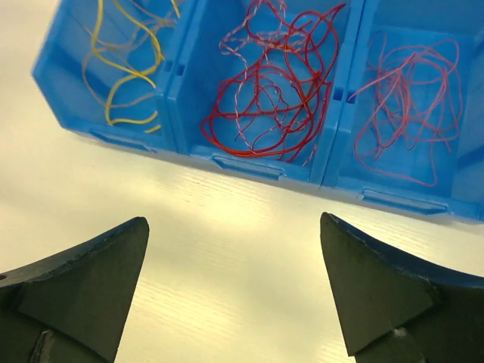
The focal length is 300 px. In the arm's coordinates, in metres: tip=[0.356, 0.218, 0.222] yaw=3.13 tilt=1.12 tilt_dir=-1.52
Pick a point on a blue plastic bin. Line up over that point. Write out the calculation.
Blue plastic bin: pixel (411, 22)
Where the gripper would land: (266, 241)
Gap right in the image: about 0.183 m
Gap up in the image: about 0.249 m
Image right, in the arm's axes = (cos(yaw), sin(yaw)) = (cos(3.13), sin(3.13)) = (-1.000, 0.012)
Image up, in the arm's axes = (-sin(yaw), cos(yaw)) = (-0.012, -1.000)
Move = gap right * image right + gap up * image up = 0.183 * (-1.000, 0.012) + 0.249 * (-0.012, -1.000) = (-0.186, -0.247) m
New position = tip + move = (0.356, 0.218) + (-0.186, -0.247) = (0.170, -0.029) m
Distance to move = sqrt((-0.186)^2 + (-0.247)^2) = 0.309 m
Lined up to begin with (within 0.02 m)? 0.309 >= 0.02, so no
